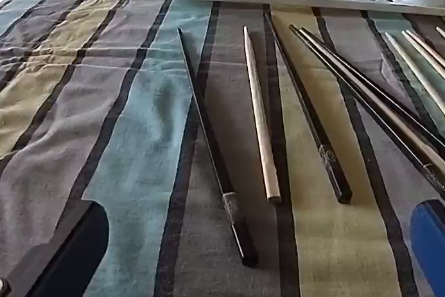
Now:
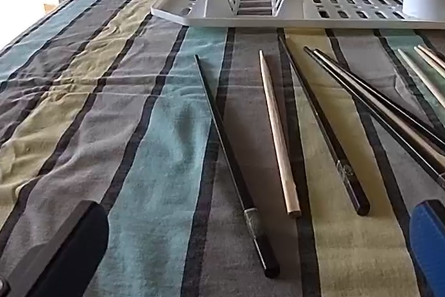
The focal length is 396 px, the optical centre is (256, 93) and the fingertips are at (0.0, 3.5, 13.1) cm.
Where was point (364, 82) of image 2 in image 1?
[350, 65]
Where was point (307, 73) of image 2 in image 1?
[292, 53]
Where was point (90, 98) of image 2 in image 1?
[68, 70]
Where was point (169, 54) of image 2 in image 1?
[152, 27]
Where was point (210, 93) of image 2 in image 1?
[192, 69]
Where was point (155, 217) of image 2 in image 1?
[131, 198]
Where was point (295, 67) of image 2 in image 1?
[280, 46]
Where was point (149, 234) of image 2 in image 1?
[125, 217]
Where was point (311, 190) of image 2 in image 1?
[291, 176]
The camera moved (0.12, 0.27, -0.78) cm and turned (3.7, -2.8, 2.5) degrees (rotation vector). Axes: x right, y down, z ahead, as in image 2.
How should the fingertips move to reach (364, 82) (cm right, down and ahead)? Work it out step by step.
In image 1: (350, 65)
Lens distortion: small
Without the rotation = (350, 65) rotated by (-3.7, 2.8, -2.5) degrees = (370, 86)
Parallax in x = 370 - 364 = 6 px, too small to triangulate
Estimated depth: about 30.7 cm
Right of the camera: about 8.6 cm
Down from the camera: about -0.8 cm
Offset = (right, down, depth) - fingertips = (8.6, -0.8, 30.7) - (0.0, 3.5, 13.1) = (8.6, -4.3, 17.6) cm
Is that point where the fingertips would close? no
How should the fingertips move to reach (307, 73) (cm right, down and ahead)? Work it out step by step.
In image 1: (292, 53)
Lens distortion: small
Without the rotation = (292, 53) rotated by (-3.7, 2.8, -2.5) degrees = (310, 77)
Parallax in y = 77 - 73 = 4 px, too small to triangulate
Estimated depth: about 32.7 cm
Right of the camera = (x - centre x) * depth / focal length = (307 - 256) * 32.7 / 396 = 4.2 cm
Down from the camera = (y - centre y) * depth / focal length = (73 - 93) * 32.7 / 396 = -1.7 cm
Offset = (right, down, depth) - fingertips = (4.2, -1.7, 32.7) - (0.0, 3.5, 13.1) = (4.2, -5.2, 19.6) cm
Is that point where the fingertips would close? no
